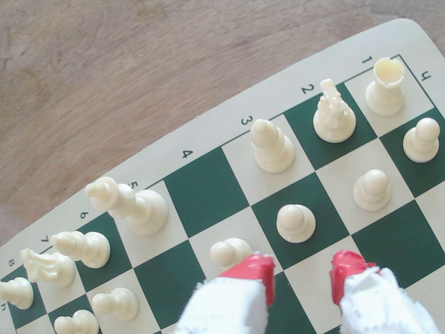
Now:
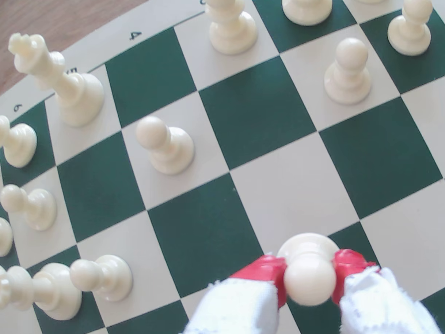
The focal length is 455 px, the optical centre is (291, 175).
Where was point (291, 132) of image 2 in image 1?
[329, 237]
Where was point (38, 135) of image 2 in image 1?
[110, 241]
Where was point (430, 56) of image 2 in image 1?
[438, 160]
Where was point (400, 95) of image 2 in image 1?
[414, 198]
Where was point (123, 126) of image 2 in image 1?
[189, 235]
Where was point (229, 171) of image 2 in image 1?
[283, 270]
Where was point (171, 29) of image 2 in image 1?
[219, 149]
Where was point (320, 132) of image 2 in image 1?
[352, 235]
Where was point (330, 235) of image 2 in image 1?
hidden
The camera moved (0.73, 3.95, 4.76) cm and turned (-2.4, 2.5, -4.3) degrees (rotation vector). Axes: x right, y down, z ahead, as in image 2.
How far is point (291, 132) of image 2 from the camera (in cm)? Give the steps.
Match in image 1: (329, 237)
Lens distortion: small
With the camera's turn undone = (329, 237) rotated by (2.4, -2.5, 4.3) degrees = (305, 219)
Disparity in y = 219 - 132 = 87 px
Pixels from centre = 219 - 175 = 44 px
Depth = (focal length × move down - pixels from centre × move ahead) / disparity = (455 × 3.95 - 44 × 4.76) / 87 = (1797.25 - 209.44) / 87 = 1587.81 / 87 = 18.3 cm
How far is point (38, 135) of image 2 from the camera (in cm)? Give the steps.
Match in image 1: (110, 241)
Lens distortion: too large to triangulate
Estimated depth ≈ 18.6 cm
